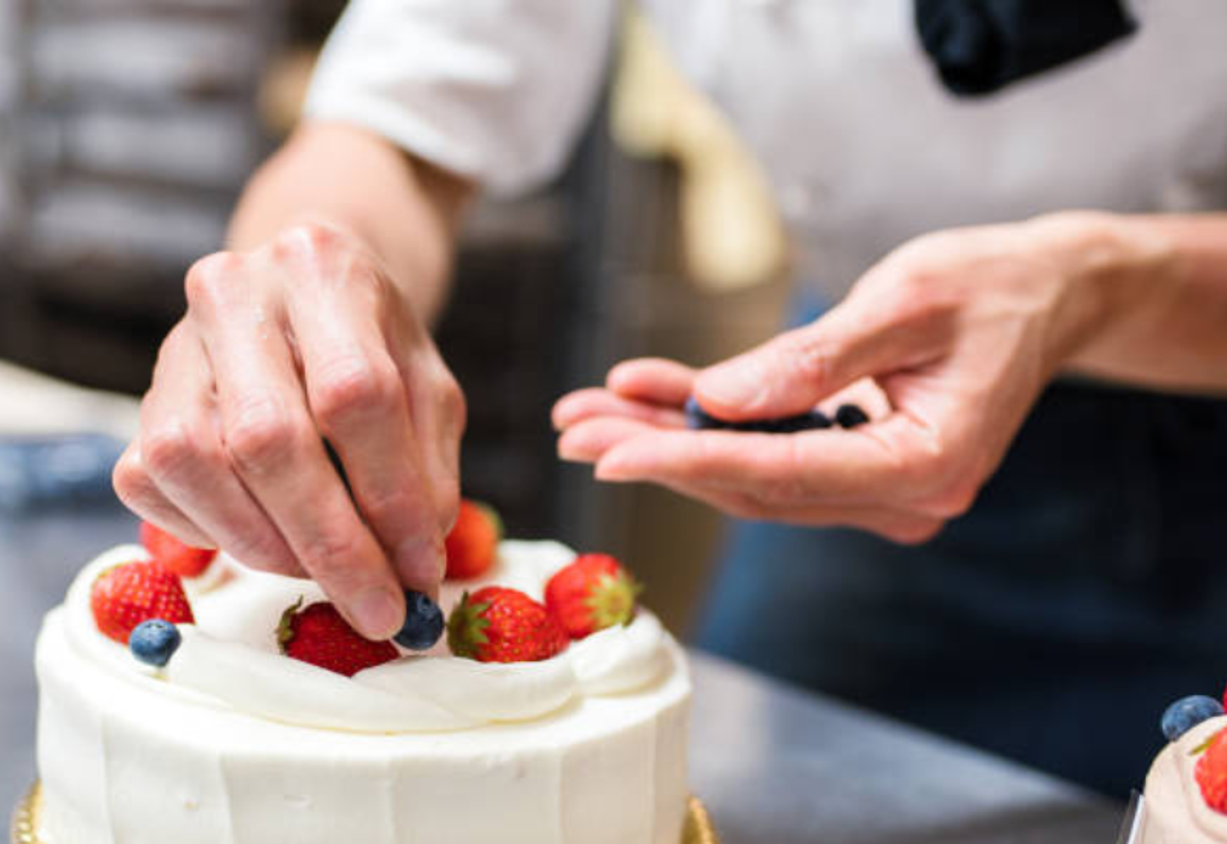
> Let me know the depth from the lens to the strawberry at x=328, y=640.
54.5 cm
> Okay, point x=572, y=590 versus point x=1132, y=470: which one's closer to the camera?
point x=572, y=590
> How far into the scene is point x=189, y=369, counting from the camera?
53.1 cm
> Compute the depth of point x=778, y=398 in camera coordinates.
58.8 cm
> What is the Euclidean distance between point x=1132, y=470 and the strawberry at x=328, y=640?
35.6 cm
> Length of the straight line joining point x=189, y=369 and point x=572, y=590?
13.1 cm
